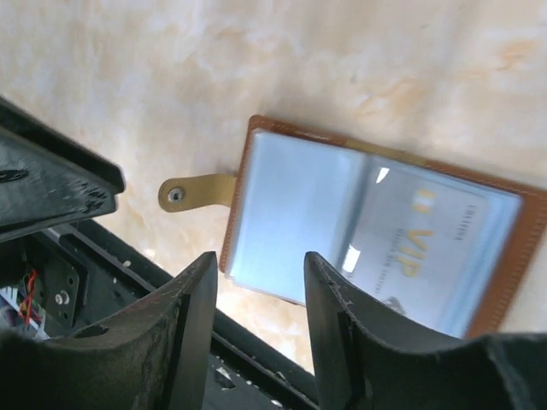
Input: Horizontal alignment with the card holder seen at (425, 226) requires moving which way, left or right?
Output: right
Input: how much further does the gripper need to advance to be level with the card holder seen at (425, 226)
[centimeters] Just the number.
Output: 3.0
